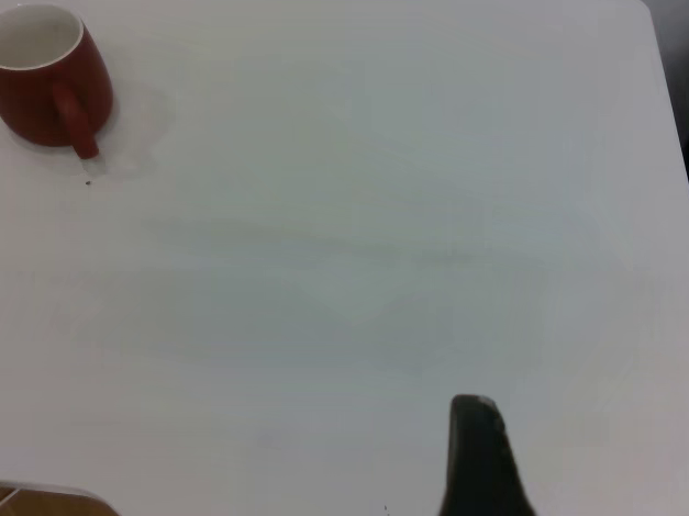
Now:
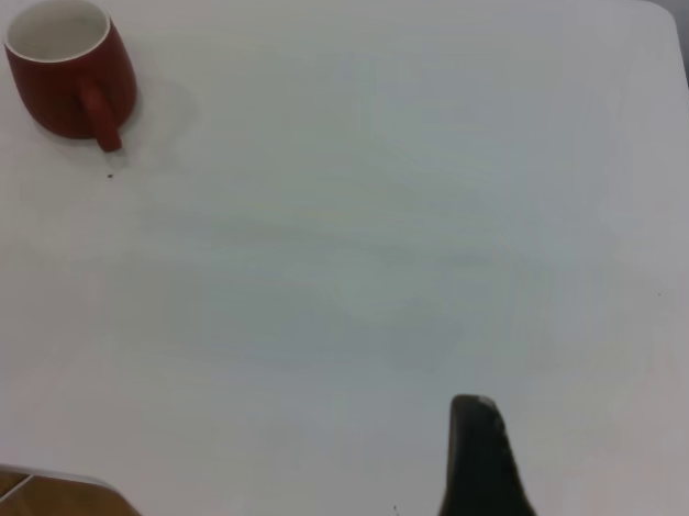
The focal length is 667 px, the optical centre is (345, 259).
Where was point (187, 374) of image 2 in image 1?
[172, 381]
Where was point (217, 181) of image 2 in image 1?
[197, 185]
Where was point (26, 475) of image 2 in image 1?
[13, 489]
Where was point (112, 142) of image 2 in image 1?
[89, 148]
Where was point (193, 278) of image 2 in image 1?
[176, 283]
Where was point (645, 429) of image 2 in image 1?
[632, 419]
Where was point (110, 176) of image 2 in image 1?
[88, 182]
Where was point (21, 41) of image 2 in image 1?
out of view
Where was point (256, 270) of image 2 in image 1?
[239, 274]
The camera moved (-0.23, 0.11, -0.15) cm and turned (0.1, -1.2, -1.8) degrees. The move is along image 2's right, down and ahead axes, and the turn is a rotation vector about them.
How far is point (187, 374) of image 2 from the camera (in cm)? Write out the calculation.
Match in image 1: (172, 381)
Lens distortion: small
Corrected for the turn = (172, 381) rotated by (-0.1, 1.2, 1.8) degrees = (183, 376)
Parallax in x = 183 − 187 = -4 px, too small to triangulate
Estimated depth ≈ 48.2 cm
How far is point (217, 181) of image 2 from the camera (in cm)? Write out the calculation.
Match in image 1: (197, 185)
Lens distortion: small
Corrected for the turn = (197, 185) rotated by (-0.1, 1.2, 1.8) degrees = (214, 182)
Parallax in x = 214 − 217 = -3 px, too small to triangulate
Estimated depth ≈ 56.7 cm
